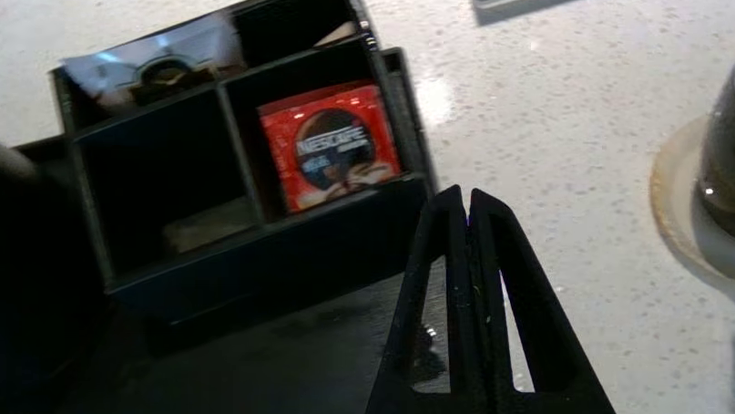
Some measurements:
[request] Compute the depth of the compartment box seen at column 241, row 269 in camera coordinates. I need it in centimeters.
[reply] 31.5
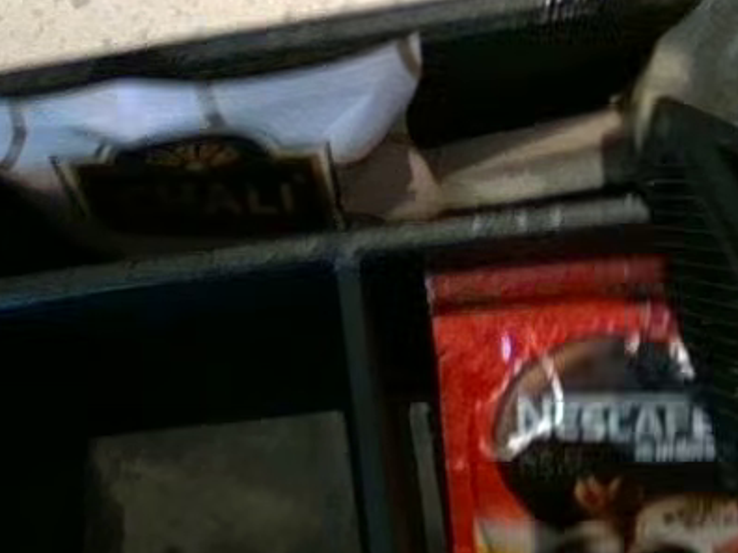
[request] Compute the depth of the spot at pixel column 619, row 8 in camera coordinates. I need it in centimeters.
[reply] 20.3
